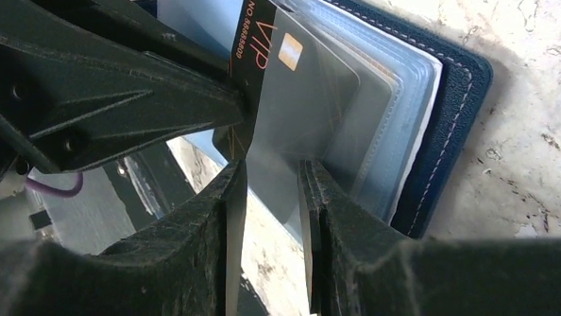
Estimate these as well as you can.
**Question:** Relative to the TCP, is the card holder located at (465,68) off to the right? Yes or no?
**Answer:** Yes.

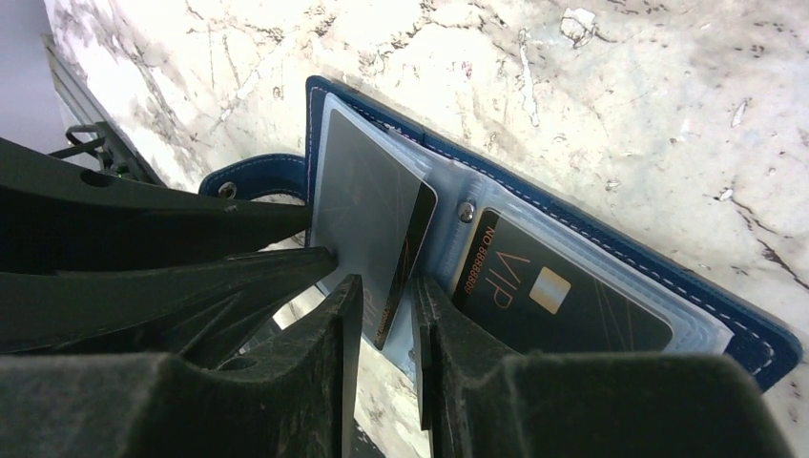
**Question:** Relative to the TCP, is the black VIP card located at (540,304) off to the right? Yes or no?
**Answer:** Yes.

